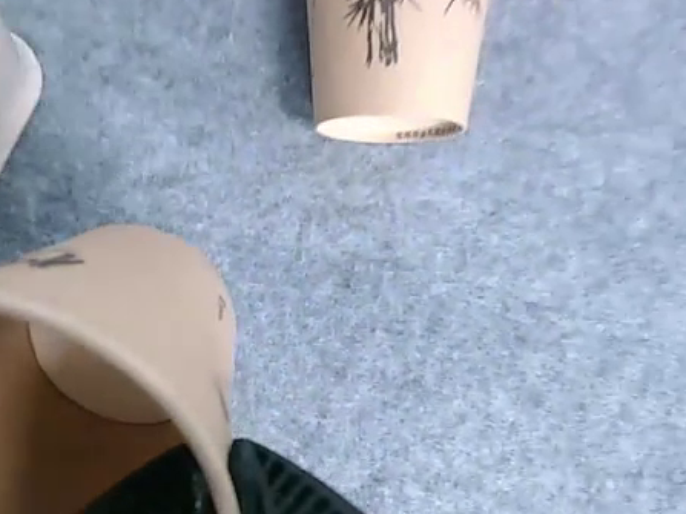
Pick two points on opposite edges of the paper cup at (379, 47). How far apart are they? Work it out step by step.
Real size ~ 5.6 cm
Opposite edges: (310, 47), (479, 47)
Size in the image = 479 - 310 = 169 px
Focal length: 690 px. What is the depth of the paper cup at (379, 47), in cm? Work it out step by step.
Depth = focal length * real size / size in the image = 690 * 5.6 / 169 = 22.9 cm
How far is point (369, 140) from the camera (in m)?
0.269
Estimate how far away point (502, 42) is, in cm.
27.9
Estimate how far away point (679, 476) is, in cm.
29.0
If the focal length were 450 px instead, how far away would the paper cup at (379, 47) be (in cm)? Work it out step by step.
Depth = focal length * real size / size in the image = 450 * 5.6 / 169 = 14.9 cm
